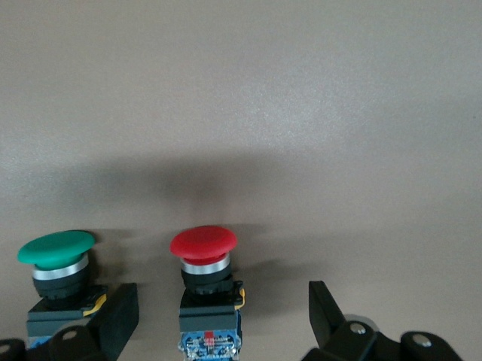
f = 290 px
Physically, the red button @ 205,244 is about 3.9 cm in length.
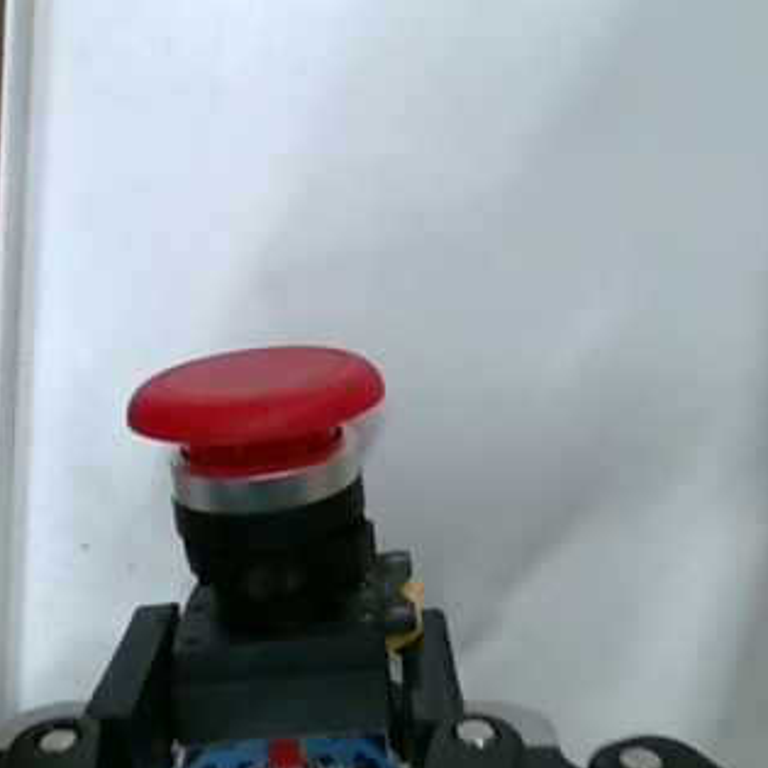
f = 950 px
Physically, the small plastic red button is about 3.8 cm in length.
